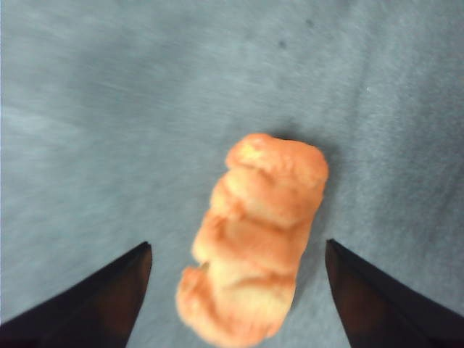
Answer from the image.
What's the straight-line gap from fingertip to the bread seen at x=254, y=240 (centimeters)? No need to be exact. Digits only.
Answer: 4
